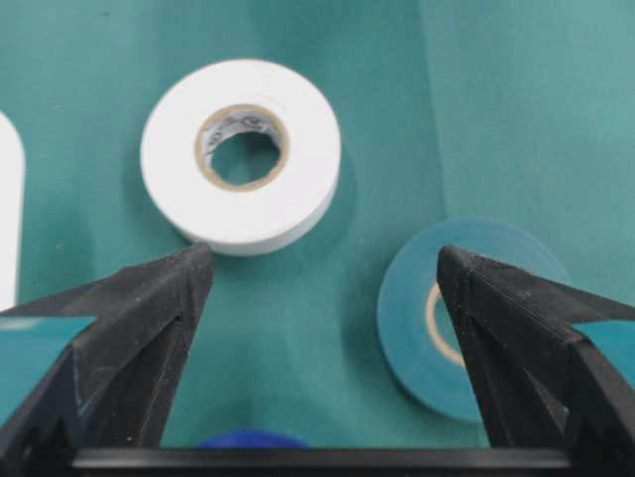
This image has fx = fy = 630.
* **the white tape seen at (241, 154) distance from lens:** 26.5 centimetres
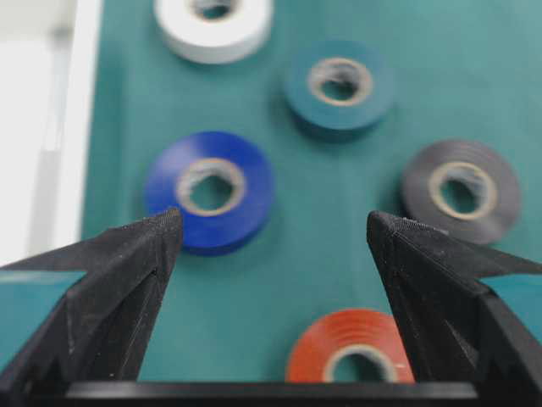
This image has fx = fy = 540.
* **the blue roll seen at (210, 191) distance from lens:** 34.0 centimetres
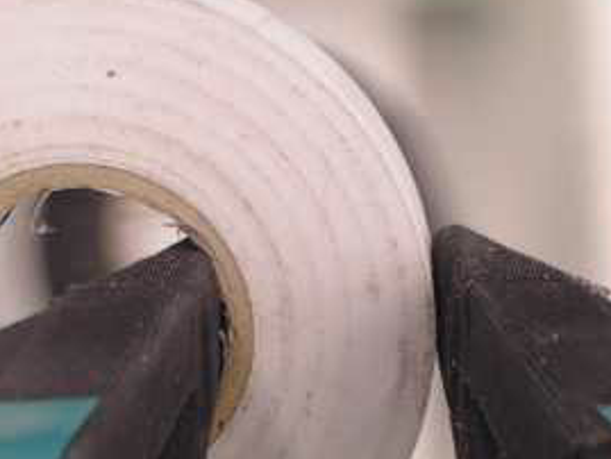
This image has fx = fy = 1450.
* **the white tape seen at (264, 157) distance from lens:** 14.0 centimetres
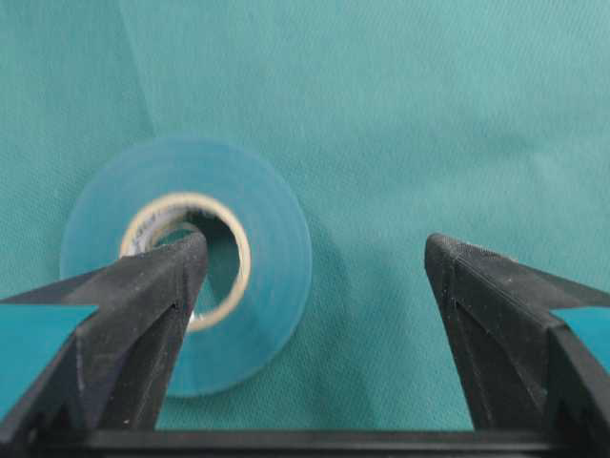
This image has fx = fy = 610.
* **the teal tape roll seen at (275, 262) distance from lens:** 16.6 centimetres
